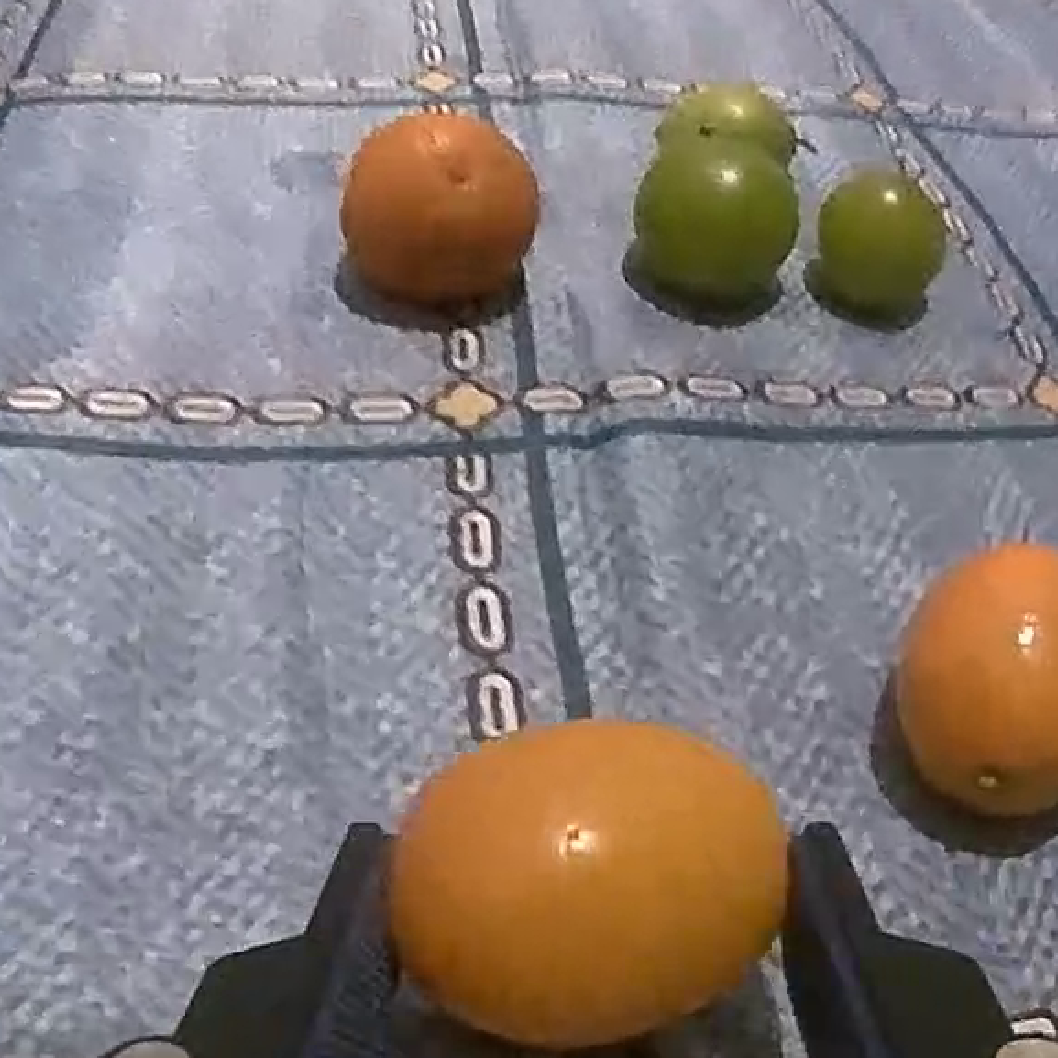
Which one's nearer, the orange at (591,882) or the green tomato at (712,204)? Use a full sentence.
Between the orange at (591,882) and the green tomato at (712,204), the one more in the foreground is the orange.
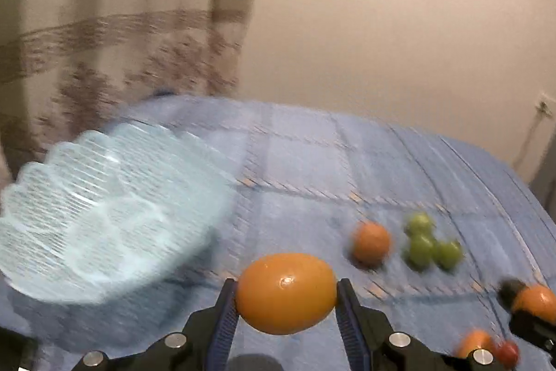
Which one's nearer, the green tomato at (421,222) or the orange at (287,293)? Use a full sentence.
Between the green tomato at (421,222) and the orange at (287,293), the one more in the foreground is the orange.
